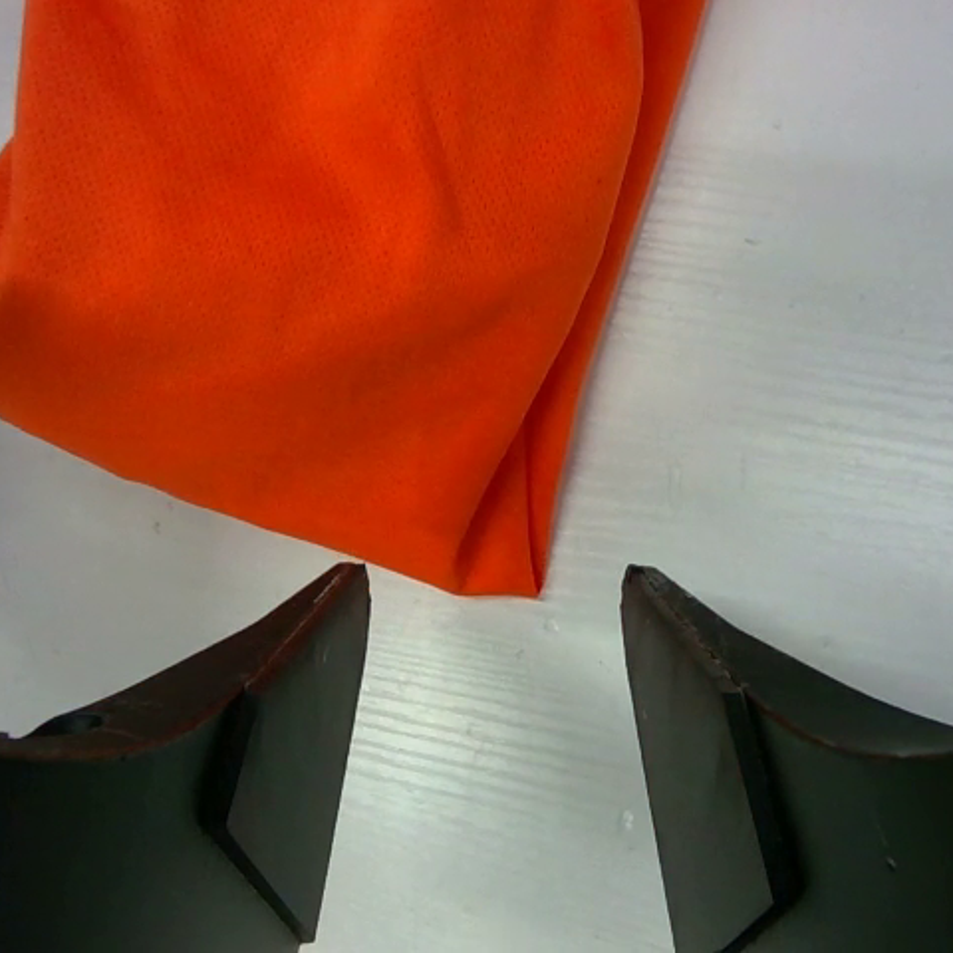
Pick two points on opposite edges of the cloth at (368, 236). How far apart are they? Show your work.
Real span ≈ 12.3 cm
Edge pixels: (12, 136), (608, 304)
Apparent span = sqrt((608 - 12)^2 + (304 - 136)^2) = 619 px
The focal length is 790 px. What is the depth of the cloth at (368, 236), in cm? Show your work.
Depth = focal length * real span / apparent span = 790 * 12.3 / 619 = 15.7 cm
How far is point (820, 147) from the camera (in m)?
0.17
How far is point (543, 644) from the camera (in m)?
0.19
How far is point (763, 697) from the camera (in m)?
0.08
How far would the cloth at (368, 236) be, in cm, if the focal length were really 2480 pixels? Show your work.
Depth = focal length * real span / apparent span = 2480 * 12.3 / 619 = 49.3 cm
